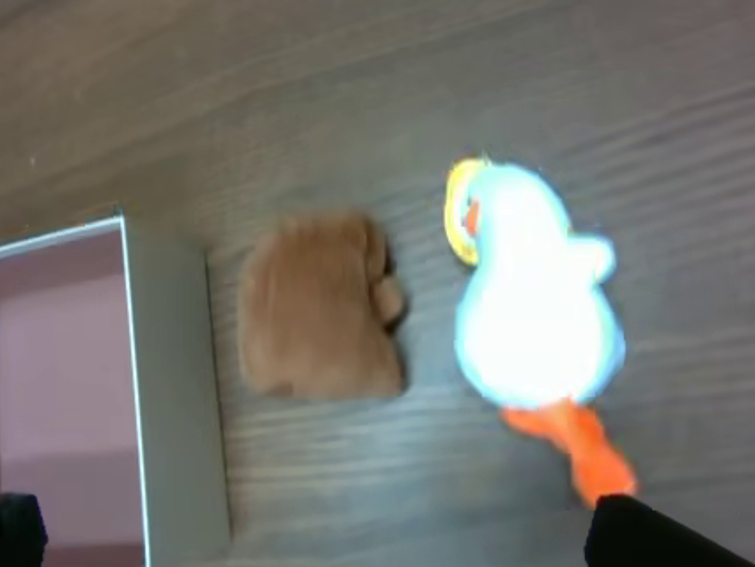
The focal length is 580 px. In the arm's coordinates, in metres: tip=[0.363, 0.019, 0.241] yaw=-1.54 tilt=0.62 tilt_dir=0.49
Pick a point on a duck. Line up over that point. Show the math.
Duck: at (537, 333)
Where the gripper would land: (438, 429)
Error right in the picture ≈ 0.052 m
Error up in the picture ≈ 0.048 m
Picture right, in the arm's axes = (cos(yaw), sin(yaw)) = (cos(-1.54), sin(-1.54)) = (0.031, -1.000)
Picture up, in the arm's axes = (-sin(yaw), cos(yaw)) = (1.000, 0.031)
Move = error right × picture right + error up × picture up = 0.052 × (0.031, -1.000) + 0.048 × (1.000, 0.031) = (0.050, -0.051) m
Target = tip + move = (0.363, 0.019) + (0.050, -0.051) = (0.413, -0.032) m
Distance to move = √(0.050² + (-0.051)²) = 0.071 m
Lined up already (within 0.02 m)? 0.071 ≥ 0.02, so no
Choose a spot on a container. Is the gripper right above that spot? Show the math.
Container: at (46, 387)
Where the gripper would land: (438, 429)
Error right in the picture ≈ -0.279 m
Error up in the picture ≈ 0.022 m
Picture right, in the arm's axes = (cos(yaw), sin(yaw)) = (cos(-1.54), sin(-1.54)) = (0.031, -1.000)
Picture up, in the arm's axes = (-sin(yaw), cos(yaw)) = (1.000, 0.031)
Move = error right × picture right + error up × picture up = -0.279 × (0.031, -1.000) + 0.022 × (1.000, 0.031) = (0.013, 0.280) m
Target = tip + move = (0.363, 0.019) + (0.013, 0.280) = (0.376, 0.299) m
Distance to move = √(0.013² + 0.280²) = 0.280 m
Lined up (within 0.02 m)? 0.280 ≥ 0.02, so no
